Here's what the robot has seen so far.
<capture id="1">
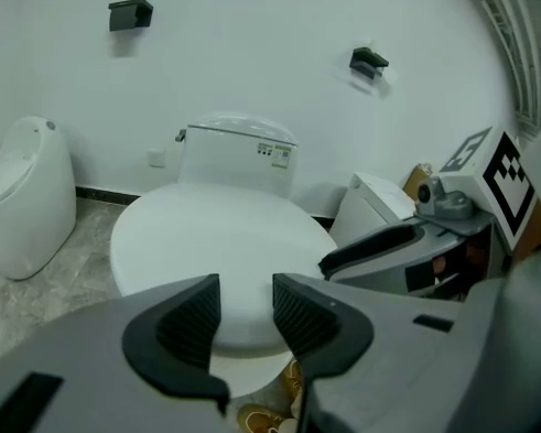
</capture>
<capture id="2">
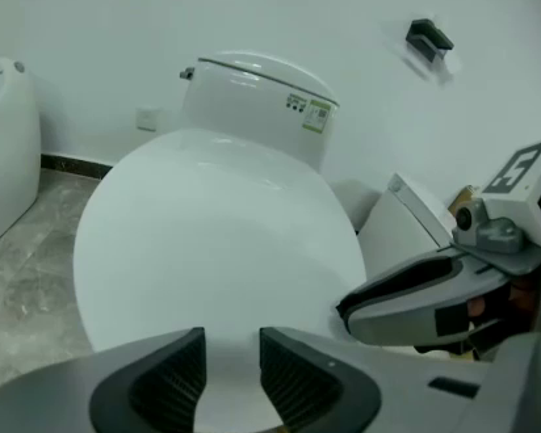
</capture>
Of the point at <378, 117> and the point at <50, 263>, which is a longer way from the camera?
The point at <378, 117>
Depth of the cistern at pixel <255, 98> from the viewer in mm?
Approx. 447 millimetres
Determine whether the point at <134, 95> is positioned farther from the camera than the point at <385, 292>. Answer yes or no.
Yes
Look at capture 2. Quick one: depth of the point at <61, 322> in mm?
Approx. 317 millimetres
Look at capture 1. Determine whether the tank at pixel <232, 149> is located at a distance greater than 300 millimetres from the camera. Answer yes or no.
Yes
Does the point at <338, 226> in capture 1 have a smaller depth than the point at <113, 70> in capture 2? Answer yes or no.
No
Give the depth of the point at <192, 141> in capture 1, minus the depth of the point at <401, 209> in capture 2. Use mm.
-320 millimetres
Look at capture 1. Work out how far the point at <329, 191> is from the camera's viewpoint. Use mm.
Approx. 1074 millimetres
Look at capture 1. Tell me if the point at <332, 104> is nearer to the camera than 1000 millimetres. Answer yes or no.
Yes
